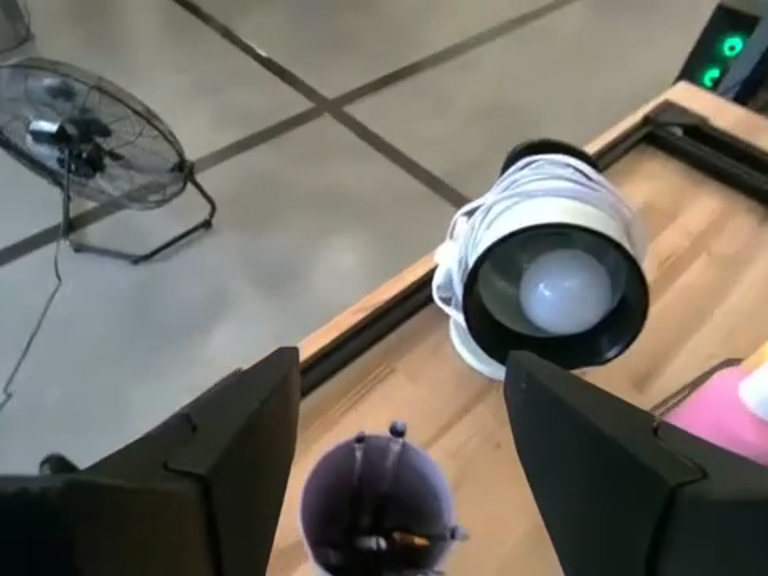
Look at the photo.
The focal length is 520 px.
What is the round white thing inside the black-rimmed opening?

It's a light bulb.

What's the end-effector-frame vertical offset between the gripper's line and the point seen at 407,540? No need to be exact.

14 cm down.

Check whether the point seen at 407,540 lies right of the TCP.

Yes.

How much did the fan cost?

The photo can't tell me what it cost.

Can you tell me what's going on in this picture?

A dark two-fingered gripper hovers over a wooden tabletop holding a lamp and a cup of thin items, with a fan standing on the grey floor beyond.

relative position of the lilac cup seen at 378,508 wrt fingertips in gripper coords
No need to be exact.

0 cm to the left, 14 cm down and 11 cm forward.

